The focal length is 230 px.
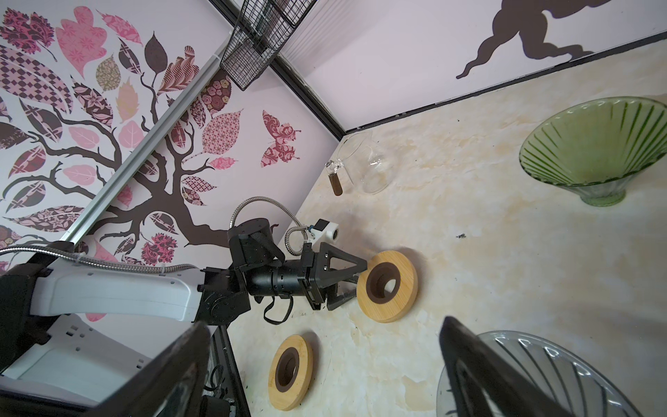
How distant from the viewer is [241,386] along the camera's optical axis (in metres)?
0.50

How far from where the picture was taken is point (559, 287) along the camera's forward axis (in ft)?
0.76

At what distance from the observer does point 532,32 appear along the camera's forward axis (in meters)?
0.39

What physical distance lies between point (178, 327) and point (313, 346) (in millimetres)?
503

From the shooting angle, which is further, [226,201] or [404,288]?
[226,201]

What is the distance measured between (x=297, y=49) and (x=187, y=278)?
66.3 centimetres

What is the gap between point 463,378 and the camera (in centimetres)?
8.1

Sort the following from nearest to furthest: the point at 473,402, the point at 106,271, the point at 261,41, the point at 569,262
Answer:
the point at 473,402 < the point at 569,262 < the point at 106,271 < the point at 261,41

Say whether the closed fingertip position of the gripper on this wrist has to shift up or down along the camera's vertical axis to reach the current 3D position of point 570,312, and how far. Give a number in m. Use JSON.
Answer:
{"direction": "down", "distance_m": 0.049}

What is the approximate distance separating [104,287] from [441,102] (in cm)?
71.9

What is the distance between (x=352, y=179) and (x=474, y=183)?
0.32 metres

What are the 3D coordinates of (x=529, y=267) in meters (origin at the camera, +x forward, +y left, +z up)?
(0.255, -0.226, -0.072)

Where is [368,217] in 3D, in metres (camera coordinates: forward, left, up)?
(0.503, -0.096, -0.040)

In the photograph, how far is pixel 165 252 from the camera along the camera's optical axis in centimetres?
65.8

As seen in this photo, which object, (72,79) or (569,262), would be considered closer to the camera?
(569,262)

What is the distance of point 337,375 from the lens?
1.148 feet

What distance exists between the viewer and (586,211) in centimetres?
24.8

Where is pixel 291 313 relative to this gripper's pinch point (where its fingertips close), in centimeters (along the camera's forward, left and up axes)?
(41.1, 6.8, -18.4)

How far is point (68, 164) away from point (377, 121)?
0.82 m

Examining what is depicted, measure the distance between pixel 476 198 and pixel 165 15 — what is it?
84.8cm

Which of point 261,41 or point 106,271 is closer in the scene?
point 106,271

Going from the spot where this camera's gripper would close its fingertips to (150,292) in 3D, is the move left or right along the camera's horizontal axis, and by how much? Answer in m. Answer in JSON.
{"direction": "left", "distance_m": 0.239}

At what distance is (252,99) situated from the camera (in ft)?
2.48

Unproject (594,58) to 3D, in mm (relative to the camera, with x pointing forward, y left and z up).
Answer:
(351, -409, 196)

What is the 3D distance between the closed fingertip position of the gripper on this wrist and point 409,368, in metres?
0.26

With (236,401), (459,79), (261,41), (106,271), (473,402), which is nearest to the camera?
(473,402)

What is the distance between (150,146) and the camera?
60.7 cm
